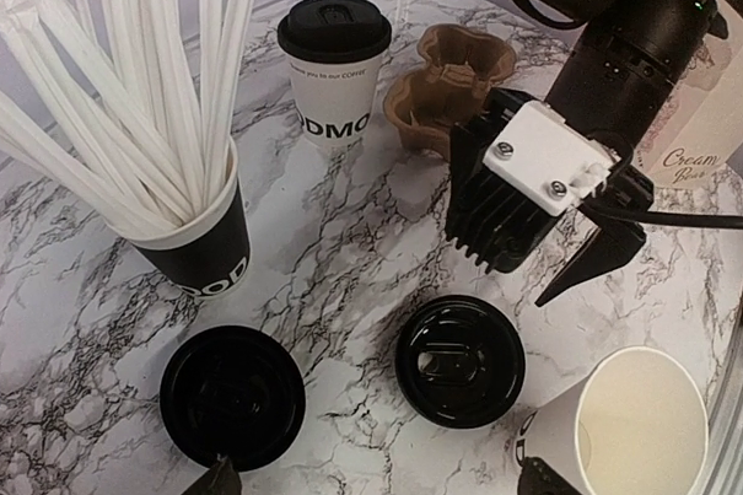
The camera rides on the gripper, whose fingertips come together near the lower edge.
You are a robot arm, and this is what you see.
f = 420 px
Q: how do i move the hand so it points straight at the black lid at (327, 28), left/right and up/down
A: 3.6 centimeters left and 13.5 centimeters up to line up with the black lid at (327, 28).
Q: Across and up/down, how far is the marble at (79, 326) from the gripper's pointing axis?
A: In gripper coordinates, pointing the fingers straight at the marble at (79, 326) calls for a shift of 23.8 centimeters left and 6.7 centimeters down.
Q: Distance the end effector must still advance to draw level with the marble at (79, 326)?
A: 16.5 centimeters.
